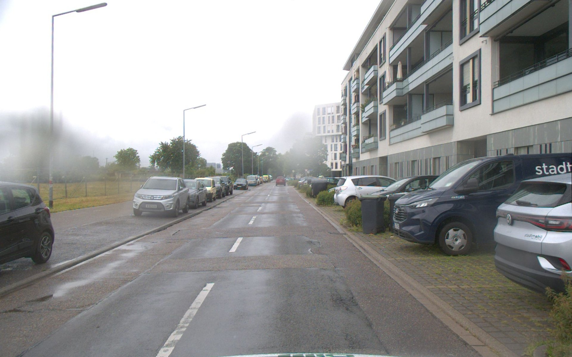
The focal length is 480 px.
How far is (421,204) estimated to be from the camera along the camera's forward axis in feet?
32.5

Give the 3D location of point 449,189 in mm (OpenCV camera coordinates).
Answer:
(3208, 257, 9730)

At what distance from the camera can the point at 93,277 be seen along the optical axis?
819 centimetres

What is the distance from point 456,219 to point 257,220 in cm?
998

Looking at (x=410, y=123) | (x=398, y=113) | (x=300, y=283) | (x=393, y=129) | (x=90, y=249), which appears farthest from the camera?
(x=398, y=113)

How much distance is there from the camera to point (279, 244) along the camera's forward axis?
1148 cm

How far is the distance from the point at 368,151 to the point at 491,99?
3167cm

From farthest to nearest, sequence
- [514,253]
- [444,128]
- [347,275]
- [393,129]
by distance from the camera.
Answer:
[393,129] → [444,128] → [347,275] → [514,253]

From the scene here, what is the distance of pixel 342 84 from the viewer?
255 ft

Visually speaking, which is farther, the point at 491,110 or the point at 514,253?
the point at 491,110

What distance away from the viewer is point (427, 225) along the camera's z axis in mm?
9614

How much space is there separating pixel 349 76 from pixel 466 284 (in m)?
65.4

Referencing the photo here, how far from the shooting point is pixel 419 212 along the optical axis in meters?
9.70

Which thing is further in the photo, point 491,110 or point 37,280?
point 491,110

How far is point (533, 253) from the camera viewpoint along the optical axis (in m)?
5.37

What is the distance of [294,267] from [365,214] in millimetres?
5820

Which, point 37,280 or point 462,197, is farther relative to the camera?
point 462,197

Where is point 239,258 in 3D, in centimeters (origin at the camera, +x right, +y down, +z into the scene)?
(-101, 155, 940)

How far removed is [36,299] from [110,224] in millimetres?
10877

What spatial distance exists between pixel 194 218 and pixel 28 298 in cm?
1371

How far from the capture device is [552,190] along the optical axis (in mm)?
5066

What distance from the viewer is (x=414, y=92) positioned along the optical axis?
124 ft

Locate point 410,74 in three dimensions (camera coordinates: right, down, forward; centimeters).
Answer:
(964, -774, 3856)
